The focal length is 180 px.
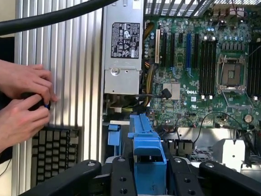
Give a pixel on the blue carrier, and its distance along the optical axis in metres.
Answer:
(145, 145), 0.119 metres

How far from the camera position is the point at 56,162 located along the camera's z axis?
474 mm

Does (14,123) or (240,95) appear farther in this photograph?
(240,95)

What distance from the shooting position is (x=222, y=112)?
0.471 metres

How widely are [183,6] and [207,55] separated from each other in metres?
0.138

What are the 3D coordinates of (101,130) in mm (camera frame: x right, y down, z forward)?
(-52, 58, 326)

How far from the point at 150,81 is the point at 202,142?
0.241m

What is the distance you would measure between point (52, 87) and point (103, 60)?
211 mm

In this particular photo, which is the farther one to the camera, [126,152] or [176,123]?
[176,123]

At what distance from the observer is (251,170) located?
1.288 feet

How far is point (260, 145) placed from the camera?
18.45 inches

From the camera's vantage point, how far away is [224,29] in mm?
464

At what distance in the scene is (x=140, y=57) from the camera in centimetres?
32.3

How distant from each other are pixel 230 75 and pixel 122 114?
0.996 ft

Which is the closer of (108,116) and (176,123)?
(108,116)

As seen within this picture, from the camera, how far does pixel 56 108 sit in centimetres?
50.4

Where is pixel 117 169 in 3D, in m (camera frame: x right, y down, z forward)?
(-0.007, 0.039, 0.098)

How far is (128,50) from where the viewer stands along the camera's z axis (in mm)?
323

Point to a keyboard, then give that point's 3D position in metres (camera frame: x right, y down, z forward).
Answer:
[54, 155], at (-0.200, 0.152, 0.474)
